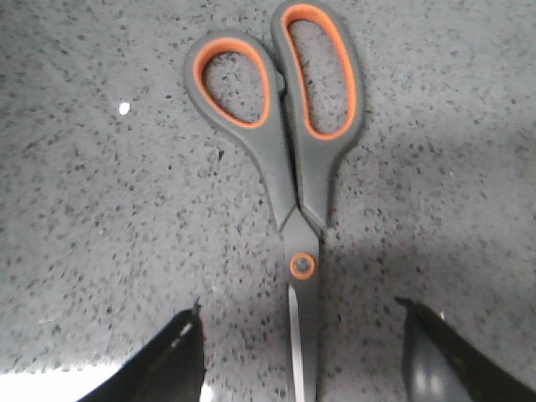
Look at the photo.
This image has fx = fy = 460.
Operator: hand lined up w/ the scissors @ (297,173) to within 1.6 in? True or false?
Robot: True.
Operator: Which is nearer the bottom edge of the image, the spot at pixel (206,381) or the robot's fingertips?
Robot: The spot at pixel (206,381).
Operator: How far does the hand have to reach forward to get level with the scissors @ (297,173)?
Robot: 0.097 m.
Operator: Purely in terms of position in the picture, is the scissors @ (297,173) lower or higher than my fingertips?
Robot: Higher.
